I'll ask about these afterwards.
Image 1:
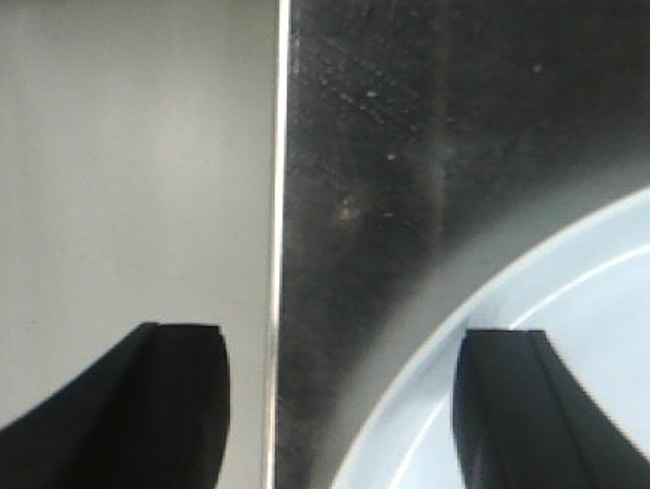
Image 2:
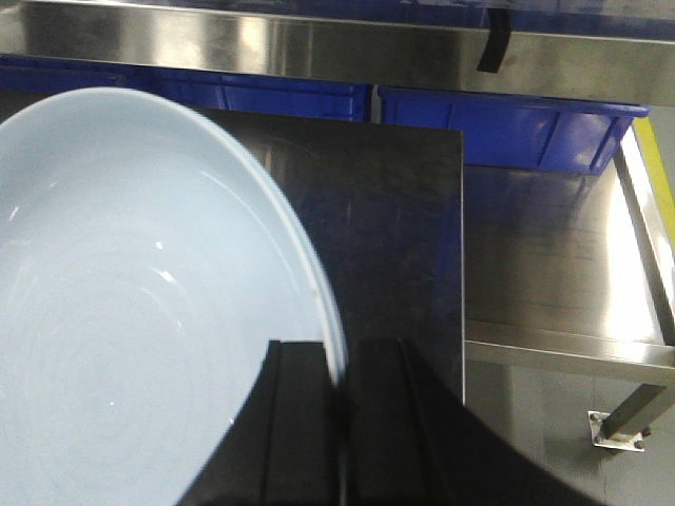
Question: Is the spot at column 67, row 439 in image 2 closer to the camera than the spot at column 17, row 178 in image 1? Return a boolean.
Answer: true

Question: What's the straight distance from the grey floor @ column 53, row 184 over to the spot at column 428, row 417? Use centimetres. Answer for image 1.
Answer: around 88.1 cm

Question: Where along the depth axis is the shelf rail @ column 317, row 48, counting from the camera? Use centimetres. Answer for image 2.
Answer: around 46.2 cm

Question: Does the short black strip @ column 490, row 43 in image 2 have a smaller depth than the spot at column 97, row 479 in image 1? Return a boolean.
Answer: false

